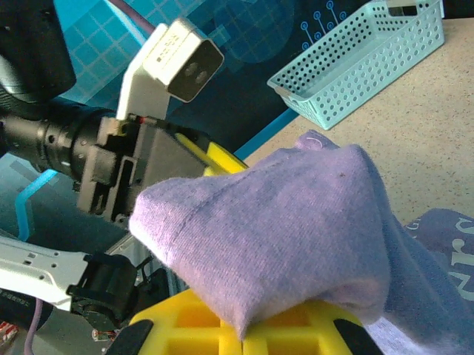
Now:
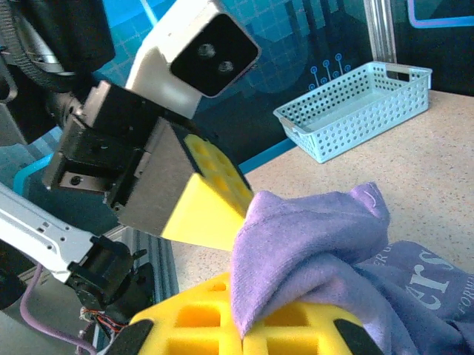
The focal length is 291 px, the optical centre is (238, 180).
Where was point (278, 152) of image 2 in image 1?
[281, 125]
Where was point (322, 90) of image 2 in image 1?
[317, 47]
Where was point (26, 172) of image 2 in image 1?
[24, 195]
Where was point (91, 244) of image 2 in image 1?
[86, 263]
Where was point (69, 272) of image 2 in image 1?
[70, 297]
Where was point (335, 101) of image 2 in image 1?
[334, 57]
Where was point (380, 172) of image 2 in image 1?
[395, 128]
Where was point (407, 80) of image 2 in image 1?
[415, 13]
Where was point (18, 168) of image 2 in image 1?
[16, 193]
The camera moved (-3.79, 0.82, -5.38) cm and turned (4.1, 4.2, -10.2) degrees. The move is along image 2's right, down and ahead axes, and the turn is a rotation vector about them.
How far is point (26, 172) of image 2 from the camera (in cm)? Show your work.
Same point in image 1: (24, 195)
Lens distortion: small
Without the rotation = (24, 195) rotated by (-4.1, -4.2, 10.2) degrees = (-12, 175)
Parallax in x = -12 − 26 = -38 px
Pixels from centre = -12 − 238 = -250 px
Depth = (focal length × move right − pixels from centre × move ahead) / parallax = (291 × (-3.79) − (-250) × (-5.38)) / (-38) = (-1102.89 − 1345) / (-38) = -2447.89 / (-38) = 64.4 cm
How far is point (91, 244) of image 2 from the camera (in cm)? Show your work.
Same point in image 1: (86, 263)
Lens distortion: small
Without the rotation = (86, 263) rotated by (-4.1, -4.2, 10.2) degrees = (39, 258)
Parallax in x = 39 − 91 = -52 px
Pixels from centre = 39 − 238 = -199 px
Depth = (focal length × move right − pixels from centre × move ahead) / parallax = (291 × (-3.79) − (-199) × (-5.38)) / (-52) = (-1102.89 − 1070.62) / (-52) = -2173.51 / (-52) = 41.8 cm
